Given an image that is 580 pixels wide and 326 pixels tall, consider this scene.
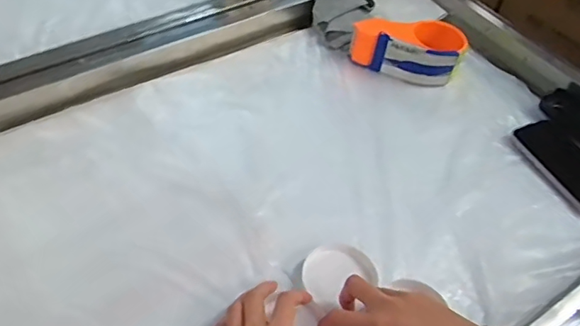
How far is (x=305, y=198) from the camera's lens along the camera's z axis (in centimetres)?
62.3

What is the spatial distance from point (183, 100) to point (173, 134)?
0.228 feet

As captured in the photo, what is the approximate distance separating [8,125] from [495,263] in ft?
1.972

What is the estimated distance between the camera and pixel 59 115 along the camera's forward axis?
0.676m

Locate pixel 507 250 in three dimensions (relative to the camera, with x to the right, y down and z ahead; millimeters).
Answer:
(243, 98, 600)

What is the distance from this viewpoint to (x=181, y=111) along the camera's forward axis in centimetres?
70.6

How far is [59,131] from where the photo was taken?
2.139ft

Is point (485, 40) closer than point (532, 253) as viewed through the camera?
No

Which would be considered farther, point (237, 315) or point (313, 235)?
point (313, 235)

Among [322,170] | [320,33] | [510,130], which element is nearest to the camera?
[322,170]

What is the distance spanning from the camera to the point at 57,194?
1.934 ft

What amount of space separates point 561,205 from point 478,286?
0.173 m

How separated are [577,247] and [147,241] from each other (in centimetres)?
48.2

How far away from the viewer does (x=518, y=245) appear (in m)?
0.607

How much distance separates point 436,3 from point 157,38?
18.59 inches

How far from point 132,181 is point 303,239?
0.207 m

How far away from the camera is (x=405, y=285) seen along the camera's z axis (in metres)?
0.548

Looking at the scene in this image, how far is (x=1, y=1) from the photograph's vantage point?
0.839 meters

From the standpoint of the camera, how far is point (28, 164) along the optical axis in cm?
61.3

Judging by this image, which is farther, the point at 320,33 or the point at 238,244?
the point at 320,33

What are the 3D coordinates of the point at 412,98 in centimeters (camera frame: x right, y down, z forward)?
(17.3, -9.1, 75.6)

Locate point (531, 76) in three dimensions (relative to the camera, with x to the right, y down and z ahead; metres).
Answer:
(0.385, -0.139, 0.854)

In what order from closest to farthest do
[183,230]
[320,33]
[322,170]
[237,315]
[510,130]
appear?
1. [237,315]
2. [183,230]
3. [322,170]
4. [510,130]
5. [320,33]
